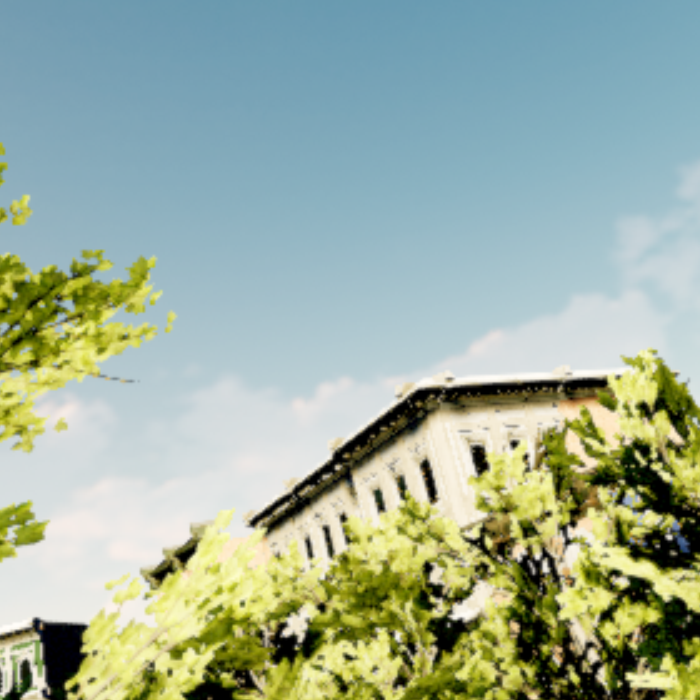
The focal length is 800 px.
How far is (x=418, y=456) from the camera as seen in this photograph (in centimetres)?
2506

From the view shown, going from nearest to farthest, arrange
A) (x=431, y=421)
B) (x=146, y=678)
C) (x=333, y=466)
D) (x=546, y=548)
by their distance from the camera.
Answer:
(x=546, y=548) → (x=431, y=421) → (x=333, y=466) → (x=146, y=678)

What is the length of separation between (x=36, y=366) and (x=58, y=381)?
0.26 m

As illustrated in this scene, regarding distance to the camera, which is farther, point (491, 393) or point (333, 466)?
point (333, 466)

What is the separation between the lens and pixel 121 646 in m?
4.62

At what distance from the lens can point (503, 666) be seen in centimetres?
1387

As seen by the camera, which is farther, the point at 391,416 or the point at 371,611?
the point at 391,416

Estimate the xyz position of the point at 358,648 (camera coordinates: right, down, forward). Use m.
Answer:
(0.32, 6.74, 17.74)

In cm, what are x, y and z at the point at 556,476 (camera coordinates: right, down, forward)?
(400, 247, 1468)

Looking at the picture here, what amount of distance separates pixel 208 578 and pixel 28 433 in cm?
208

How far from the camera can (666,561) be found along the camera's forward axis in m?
10.8

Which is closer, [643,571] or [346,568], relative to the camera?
[643,571]

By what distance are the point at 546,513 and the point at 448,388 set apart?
349 inches

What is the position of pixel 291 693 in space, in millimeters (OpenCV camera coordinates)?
(-1564, 10447, 24213)

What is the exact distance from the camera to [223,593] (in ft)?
14.5

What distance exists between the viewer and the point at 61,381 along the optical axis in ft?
19.0

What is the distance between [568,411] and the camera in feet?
87.7

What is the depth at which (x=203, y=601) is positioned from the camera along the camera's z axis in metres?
4.47

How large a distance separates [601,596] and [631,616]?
484 millimetres

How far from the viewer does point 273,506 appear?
3429 centimetres

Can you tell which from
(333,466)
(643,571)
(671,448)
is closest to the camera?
(643,571)

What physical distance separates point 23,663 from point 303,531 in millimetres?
26352

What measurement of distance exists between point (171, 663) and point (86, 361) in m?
21.3
